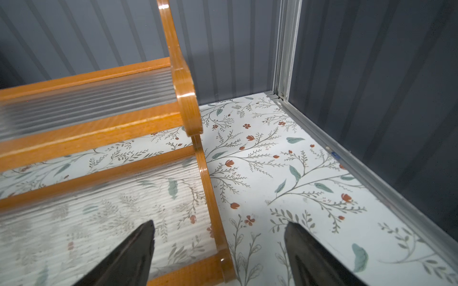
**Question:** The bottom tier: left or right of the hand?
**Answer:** left

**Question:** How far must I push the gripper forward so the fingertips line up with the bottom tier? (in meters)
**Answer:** 0.070

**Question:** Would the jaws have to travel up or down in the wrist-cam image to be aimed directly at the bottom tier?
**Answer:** down

